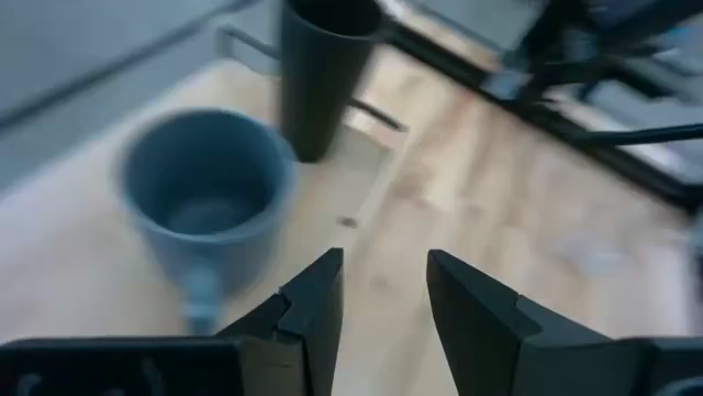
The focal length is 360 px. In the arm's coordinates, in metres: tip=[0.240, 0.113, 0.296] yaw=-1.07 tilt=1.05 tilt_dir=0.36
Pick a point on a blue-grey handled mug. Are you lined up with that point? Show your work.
Blue-grey handled mug: at (209, 169)
Where the gripper would land if lowered vertically: below the picture
Gap right in the picture ≈ -0.083 m
Gap up in the picture ≈ 0.100 m
Picture right, in the arm's axes = (cos(yaw), sin(yaw)) = (cos(-1.07), sin(-1.07)) = (0.480, -0.877)
Picture up, in the arm's axes = (-sin(yaw), cos(yaw)) = (0.877, 0.480)
Move = gap right × picture right + gap up × picture up = -0.083 × (0.480, -0.877) + 0.100 × (0.877, 0.480) = (0.048, 0.121) m
Target = tip + move = (0.240, 0.113) + (0.048, 0.121) = (0.288, 0.234) m
Length of the move = √(0.048² + 0.121²) = 0.130 m
Lined up (within 0.02 m)? 0.130 ≥ 0.02, so no
